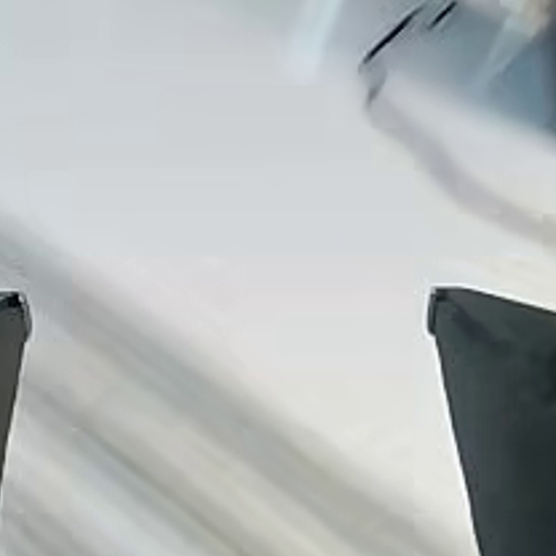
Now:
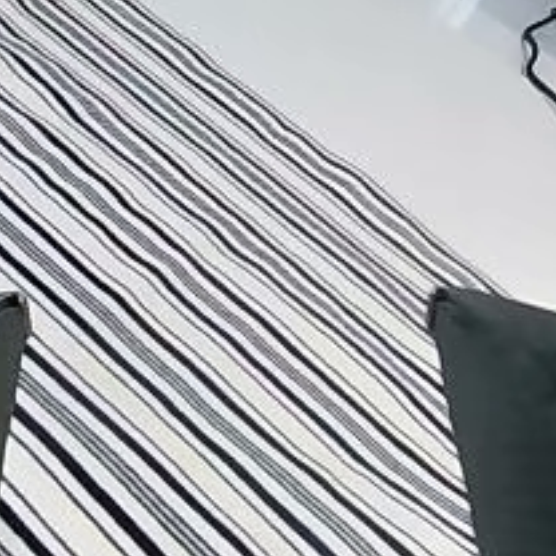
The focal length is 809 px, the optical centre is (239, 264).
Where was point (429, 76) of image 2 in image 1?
[266, 131]
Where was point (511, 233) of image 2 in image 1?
[387, 302]
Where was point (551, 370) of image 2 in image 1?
on the gripper
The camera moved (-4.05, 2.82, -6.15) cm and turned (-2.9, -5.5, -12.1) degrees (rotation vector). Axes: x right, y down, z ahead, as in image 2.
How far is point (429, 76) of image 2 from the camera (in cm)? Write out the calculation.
Same point in image 1: (266, 131)
Lens distortion: small
Corrected for the turn = (266, 131) rotated by (2.9, 5.5, 12.1) degrees = (377, 104)
Shift in x = 377 − 429 = -52 px
Pixels from centre = 377 − 239 = 138 px
Depth = (focal length × move right − pixels from centre × move ahead) / shift = (809 × (-4.05) − 138 × (-6.15)) / (-52) = (-3276.45 − (-848.7)) / (-52) = -2427.75 / (-52) = 46.7 cm
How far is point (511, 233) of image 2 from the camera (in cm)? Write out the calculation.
Same point in image 1: (387, 302)
Lens distortion: small
Corrected for the turn = (387, 302) rotated by (2.9, 5.5, 12.1) degrees = (461, 301)
Shift in y = 301 − 233 = 68 px
Pixels from centre = 301 − 264 = 37 px
Depth = (focal length × move down − pixels from centre × move ahead) / shift = (809 × 2.82 − 37 × (-6.15)) / 68 = (2281.38 − (-227.55)) / 68 = 2508.93 / 68 = 36.9 cm
